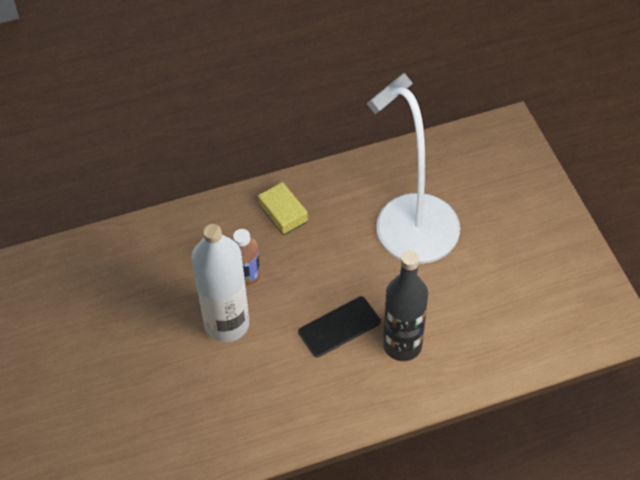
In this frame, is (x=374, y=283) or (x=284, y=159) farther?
(x=284, y=159)

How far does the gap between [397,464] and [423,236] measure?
0.723 metres

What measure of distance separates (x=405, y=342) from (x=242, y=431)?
13.43 inches

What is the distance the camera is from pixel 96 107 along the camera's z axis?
3.533m

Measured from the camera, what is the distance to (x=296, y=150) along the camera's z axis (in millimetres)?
3431

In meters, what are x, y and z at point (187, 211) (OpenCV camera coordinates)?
(-0.274, -0.059, 2.476)

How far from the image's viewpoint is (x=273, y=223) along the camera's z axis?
8.048 feet

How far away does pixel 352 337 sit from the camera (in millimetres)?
2293

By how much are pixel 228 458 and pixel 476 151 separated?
2.827ft

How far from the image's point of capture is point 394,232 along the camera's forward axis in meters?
2.416

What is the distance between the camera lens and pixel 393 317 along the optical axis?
2152 mm

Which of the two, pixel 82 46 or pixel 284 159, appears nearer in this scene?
pixel 284 159

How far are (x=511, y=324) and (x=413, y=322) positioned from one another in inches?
10.14

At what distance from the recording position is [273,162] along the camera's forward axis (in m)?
3.407

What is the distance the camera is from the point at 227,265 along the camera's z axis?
210.4 cm

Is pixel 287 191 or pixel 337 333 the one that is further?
pixel 287 191

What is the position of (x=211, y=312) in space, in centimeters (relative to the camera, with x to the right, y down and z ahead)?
(-20.1, 13.4, 221.5)
